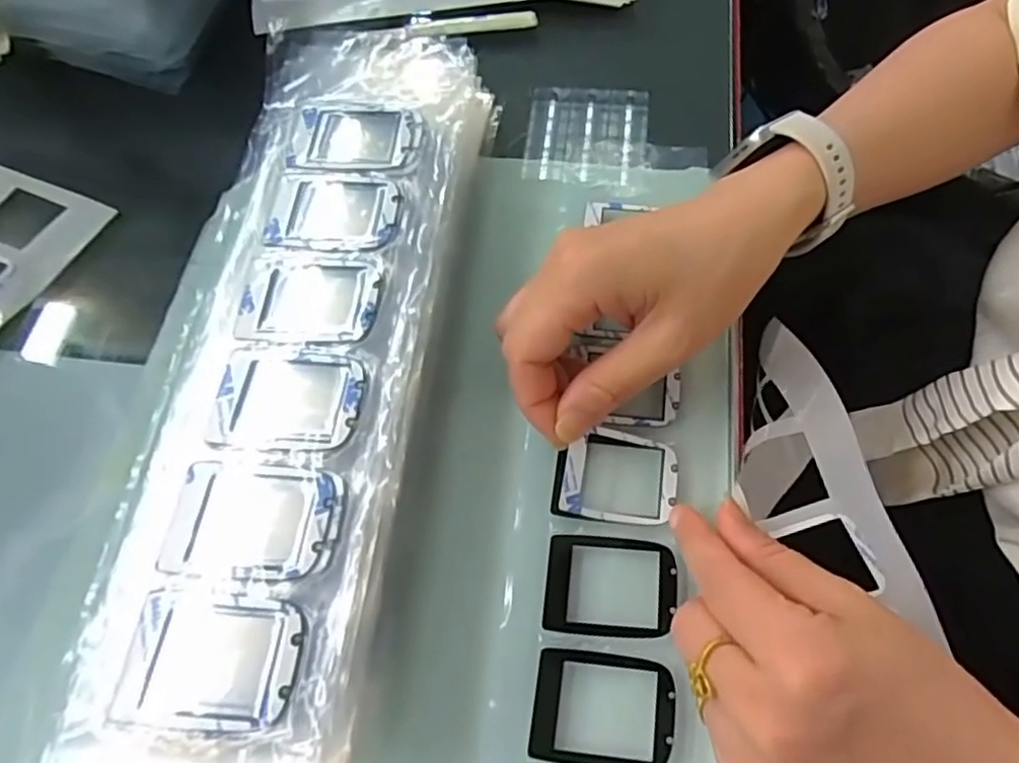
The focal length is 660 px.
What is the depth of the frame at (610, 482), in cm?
27.0
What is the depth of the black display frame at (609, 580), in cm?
25.9
